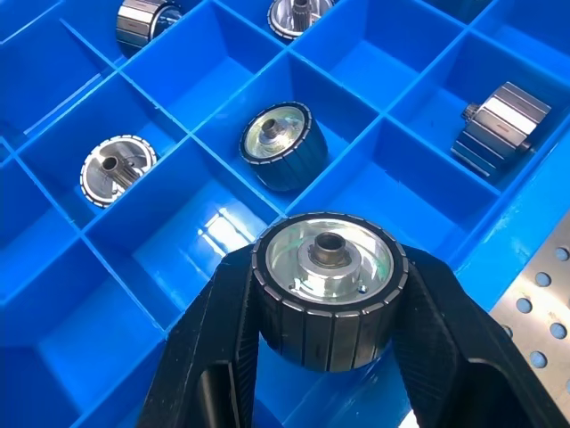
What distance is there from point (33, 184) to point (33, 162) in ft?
0.043

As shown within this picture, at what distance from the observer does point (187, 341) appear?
63 mm

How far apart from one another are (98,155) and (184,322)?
5.31 inches

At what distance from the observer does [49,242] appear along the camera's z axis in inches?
7.04

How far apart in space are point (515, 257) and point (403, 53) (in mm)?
130

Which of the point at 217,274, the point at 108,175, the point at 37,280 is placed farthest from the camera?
the point at 108,175

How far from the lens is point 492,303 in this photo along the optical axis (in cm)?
9.7

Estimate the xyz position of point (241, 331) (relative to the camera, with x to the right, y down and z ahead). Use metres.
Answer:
(-0.007, 0.021, 0.063)

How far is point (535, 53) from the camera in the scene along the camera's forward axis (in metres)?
0.181

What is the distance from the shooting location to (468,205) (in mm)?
140

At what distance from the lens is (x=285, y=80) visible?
0.172 metres

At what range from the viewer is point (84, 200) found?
183 mm

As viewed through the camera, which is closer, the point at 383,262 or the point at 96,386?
the point at 383,262

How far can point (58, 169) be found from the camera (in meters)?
0.173

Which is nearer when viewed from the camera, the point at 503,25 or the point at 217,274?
the point at 217,274

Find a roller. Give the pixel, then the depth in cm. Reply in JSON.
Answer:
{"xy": [325, 299], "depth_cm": 7.3}

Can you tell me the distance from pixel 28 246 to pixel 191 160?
0.100 m

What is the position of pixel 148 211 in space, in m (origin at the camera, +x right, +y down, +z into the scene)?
(-0.060, -0.001, 0.160)
